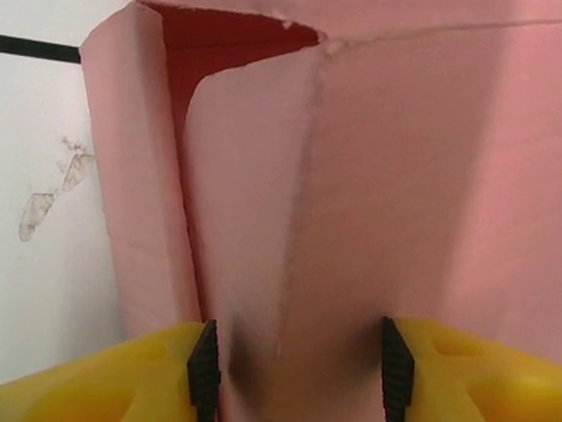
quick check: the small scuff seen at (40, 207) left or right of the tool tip Left.
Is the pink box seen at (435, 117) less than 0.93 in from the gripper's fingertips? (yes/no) No
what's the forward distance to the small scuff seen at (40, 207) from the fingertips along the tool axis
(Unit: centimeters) 4 cm more.
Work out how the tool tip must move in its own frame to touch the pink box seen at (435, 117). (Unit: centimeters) Move the gripper 2 cm to the right, 4 cm up and 1 cm forward.
